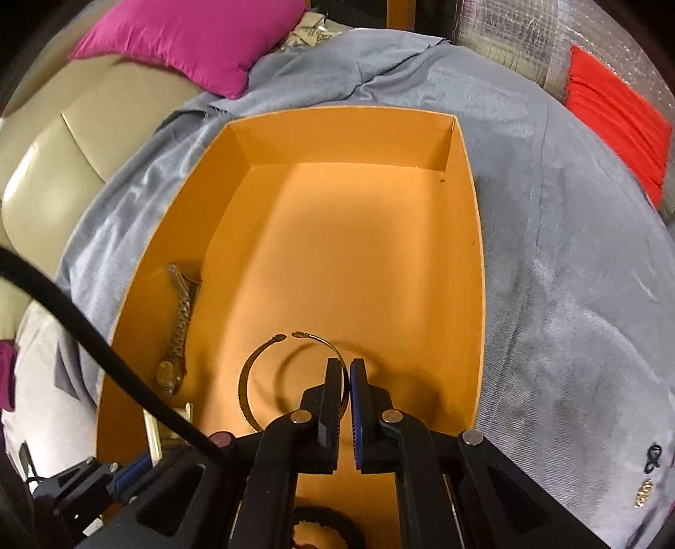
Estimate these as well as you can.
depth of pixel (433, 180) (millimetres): 196
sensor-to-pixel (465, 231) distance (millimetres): 129
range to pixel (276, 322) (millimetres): 165
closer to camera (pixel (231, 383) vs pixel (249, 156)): pixel (231, 383)
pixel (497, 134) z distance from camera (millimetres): 270
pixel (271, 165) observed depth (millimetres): 230
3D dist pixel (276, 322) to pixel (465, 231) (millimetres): 128
